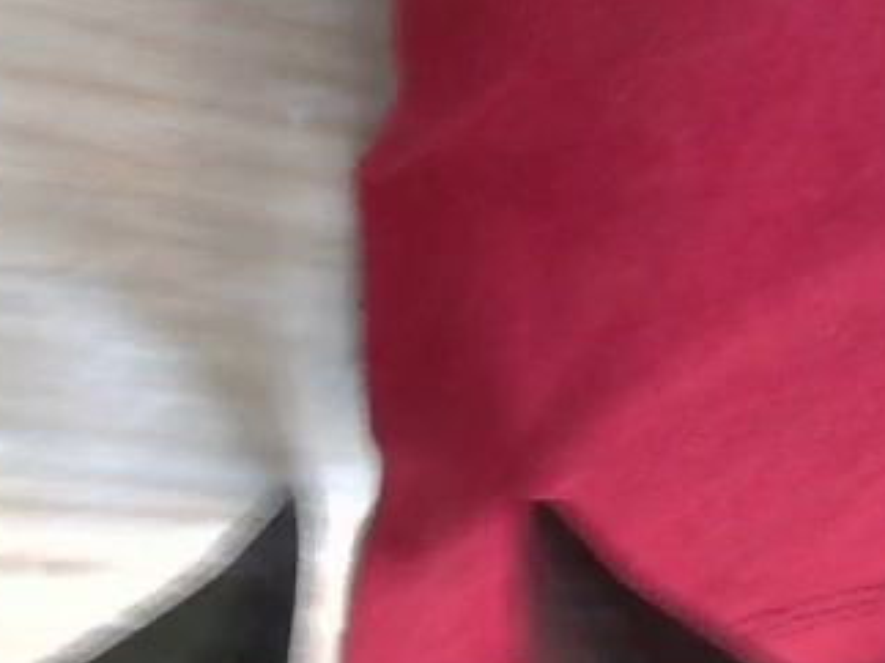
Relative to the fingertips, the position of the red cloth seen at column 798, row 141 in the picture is higher.
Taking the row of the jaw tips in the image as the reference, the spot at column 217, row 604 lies below it.
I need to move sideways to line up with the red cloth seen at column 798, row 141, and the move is 44 millimeters to the right.
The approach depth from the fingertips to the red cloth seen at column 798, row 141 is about 19 millimeters.
